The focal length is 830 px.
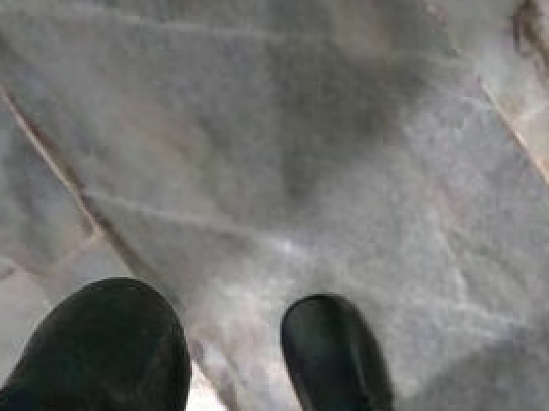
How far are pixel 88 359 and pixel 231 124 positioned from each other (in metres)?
0.577

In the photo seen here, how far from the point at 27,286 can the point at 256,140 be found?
0.694 ft

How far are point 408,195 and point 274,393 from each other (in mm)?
187

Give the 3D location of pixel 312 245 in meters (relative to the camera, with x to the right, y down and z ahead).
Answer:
(0.030, 0.033, 0.642)

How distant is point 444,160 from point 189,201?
0.199 meters

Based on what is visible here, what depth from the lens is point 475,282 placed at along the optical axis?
626mm

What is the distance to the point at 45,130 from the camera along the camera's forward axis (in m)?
0.671

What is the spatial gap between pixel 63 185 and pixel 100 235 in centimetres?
4.7

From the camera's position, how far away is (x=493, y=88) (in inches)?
24.84

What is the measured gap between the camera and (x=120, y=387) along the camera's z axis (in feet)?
0.254

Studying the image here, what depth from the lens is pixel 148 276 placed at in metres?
0.655

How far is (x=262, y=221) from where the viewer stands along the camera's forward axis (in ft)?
2.125

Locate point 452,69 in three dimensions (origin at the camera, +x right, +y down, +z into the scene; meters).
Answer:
(0.137, -0.103, 0.635)

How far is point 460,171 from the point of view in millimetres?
631

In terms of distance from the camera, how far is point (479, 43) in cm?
63.4

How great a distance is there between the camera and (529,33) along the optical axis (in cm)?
62.9

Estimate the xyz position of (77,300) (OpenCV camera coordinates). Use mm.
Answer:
(-22, 11, 98)

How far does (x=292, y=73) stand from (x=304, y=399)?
250mm
